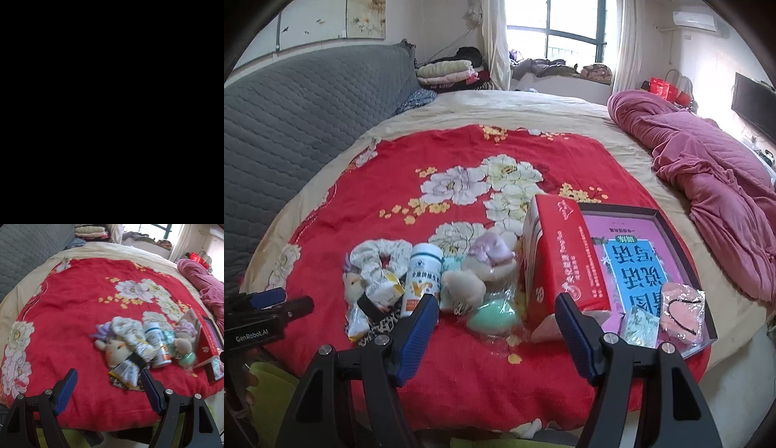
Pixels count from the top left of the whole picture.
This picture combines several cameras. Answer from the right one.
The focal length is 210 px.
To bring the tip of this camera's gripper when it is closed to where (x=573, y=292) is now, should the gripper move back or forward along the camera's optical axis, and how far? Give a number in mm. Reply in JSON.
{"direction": "forward", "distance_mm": 61}

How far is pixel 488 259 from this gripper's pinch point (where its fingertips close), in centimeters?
10.6

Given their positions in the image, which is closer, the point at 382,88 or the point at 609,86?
the point at 382,88

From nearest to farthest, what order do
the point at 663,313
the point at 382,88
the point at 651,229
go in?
the point at 663,313 → the point at 651,229 → the point at 382,88

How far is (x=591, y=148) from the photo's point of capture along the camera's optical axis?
607mm

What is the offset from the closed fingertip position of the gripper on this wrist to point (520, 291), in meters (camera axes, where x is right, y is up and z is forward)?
(0.029, -0.032, 0.152)

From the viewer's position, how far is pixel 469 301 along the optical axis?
219mm

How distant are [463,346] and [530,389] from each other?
0.294ft

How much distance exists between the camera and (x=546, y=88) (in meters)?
2.23

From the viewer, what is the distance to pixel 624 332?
8.36 inches

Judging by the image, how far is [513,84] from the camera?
7.291 feet

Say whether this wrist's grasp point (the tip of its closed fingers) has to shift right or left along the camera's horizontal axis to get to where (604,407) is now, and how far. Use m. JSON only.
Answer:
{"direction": "right", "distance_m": 0.030}

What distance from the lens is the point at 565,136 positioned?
2.165 feet

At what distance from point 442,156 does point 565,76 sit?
2.71m

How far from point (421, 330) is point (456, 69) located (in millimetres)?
2030

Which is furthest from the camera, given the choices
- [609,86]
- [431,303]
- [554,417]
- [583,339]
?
[609,86]

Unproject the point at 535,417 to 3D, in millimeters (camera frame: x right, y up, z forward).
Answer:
(41, -193, 169)

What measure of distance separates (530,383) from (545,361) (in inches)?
1.43

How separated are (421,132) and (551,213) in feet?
1.98

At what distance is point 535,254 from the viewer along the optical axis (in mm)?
243

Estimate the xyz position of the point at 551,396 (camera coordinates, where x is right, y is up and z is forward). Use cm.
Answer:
(5.7, -16.4, 17.4)

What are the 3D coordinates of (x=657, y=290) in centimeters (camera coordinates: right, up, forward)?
(26.1, -8.1, 26.7)

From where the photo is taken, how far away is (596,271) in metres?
0.21

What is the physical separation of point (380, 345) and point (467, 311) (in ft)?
0.55

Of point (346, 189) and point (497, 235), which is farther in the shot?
point (346, 189)

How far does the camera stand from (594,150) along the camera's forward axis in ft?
1.95

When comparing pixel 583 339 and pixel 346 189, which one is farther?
pixel 346 189
